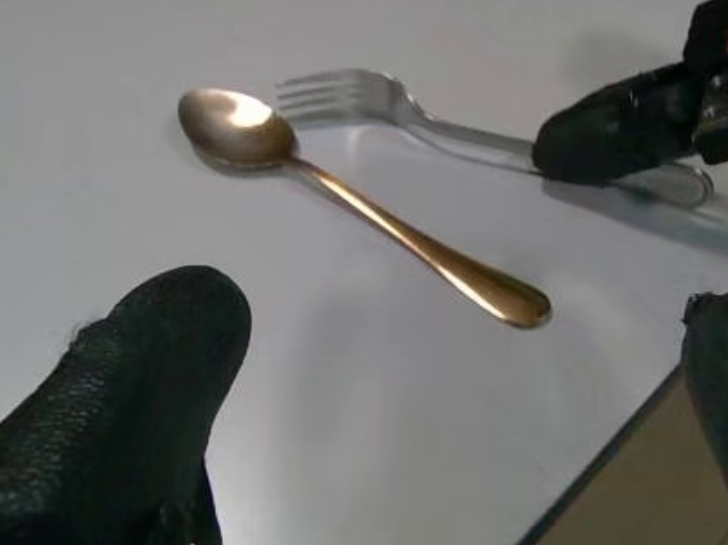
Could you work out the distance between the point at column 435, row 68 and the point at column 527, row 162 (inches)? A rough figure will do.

3 in

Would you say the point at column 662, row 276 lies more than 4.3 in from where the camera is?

Yep

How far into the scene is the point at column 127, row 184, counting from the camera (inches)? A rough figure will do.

12 in

